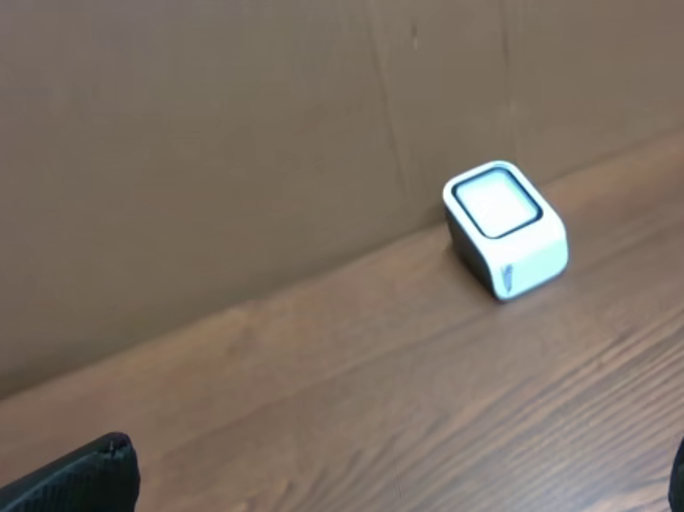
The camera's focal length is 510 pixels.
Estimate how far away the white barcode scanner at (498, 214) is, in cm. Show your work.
Actual span ≈ 14.0 cm
Opposite edges: (475, 169), (534, 286)
Apparent span = √((534 − 475)² + (286 − 169)²) = 131 px
Depth = focal length × actual span ÷ apparent span = 510 × 14.0 ÷ 131 = 54.5 cm
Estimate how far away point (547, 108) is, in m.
0.604
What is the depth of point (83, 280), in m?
0.565
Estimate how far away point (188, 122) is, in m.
0.496
